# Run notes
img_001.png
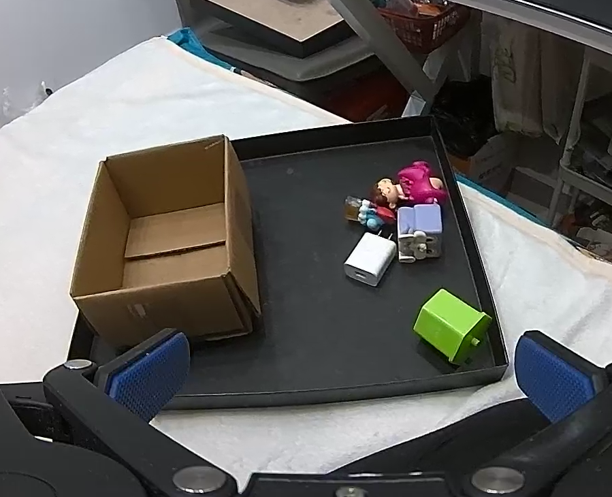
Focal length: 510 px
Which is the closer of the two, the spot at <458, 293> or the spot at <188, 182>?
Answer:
In the comparison between the spot at <458, 293> and the spot at <188, 182>, the closer to the camera is the spot at <458, 293>.
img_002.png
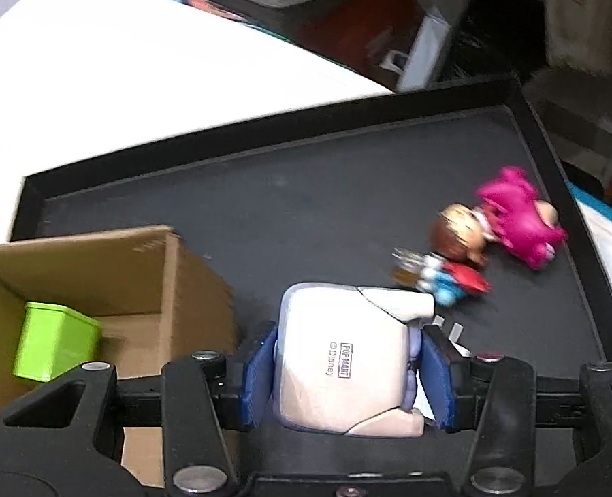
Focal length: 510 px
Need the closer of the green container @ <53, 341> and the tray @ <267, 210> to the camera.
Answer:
From the camera's viewpoint, the closer of the green container @ <53, 341> and the tray @ <267, 210> is the green container.
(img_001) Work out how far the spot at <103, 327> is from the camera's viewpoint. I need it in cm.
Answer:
Measured from the camera, the spot at <103, 327> is 44.6 cm away.
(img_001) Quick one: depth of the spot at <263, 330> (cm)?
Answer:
The range from the camera to the spot at <263, 330> is 48.7 cm.
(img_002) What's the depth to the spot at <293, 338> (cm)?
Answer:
Along the camera's viewing axis, the spot at <293, 338> is 12.6 cm out.
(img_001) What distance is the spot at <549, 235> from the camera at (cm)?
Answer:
From the lens, the spot at <549, 235> is about 48.8 cm away.
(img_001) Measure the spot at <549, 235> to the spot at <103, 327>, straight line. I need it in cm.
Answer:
Taking depth into account, the spot at <549, 235> and the spot at <103, 327> are 45.4 cm apart.
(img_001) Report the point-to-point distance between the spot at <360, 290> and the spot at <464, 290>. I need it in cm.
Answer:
The direct distance between the spot at <360, 290> and the spot at <464, 290> works out to 10.3 cm.
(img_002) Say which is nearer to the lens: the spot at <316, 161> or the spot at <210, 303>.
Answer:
Checking the spot at <316, 161> against the spot at <210, 303>, the one with less depth is the spot at <210, 303>.
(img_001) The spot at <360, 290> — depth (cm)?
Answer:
The distance between the lens and the spot at <360, 290> is 50.2 cm.
